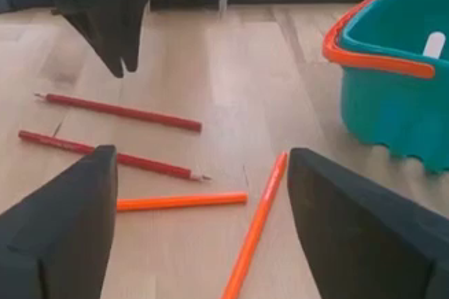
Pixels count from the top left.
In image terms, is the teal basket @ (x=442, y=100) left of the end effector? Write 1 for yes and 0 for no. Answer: 0
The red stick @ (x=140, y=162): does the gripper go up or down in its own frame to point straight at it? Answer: down
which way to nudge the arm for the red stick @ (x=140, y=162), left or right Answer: left
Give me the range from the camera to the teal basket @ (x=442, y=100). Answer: 0.300 metres
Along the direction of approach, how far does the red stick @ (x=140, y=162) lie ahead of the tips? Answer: 0.230 metres
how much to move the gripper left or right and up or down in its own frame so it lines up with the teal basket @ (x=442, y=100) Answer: right by 0.179 metres, then down by 0.048 metres
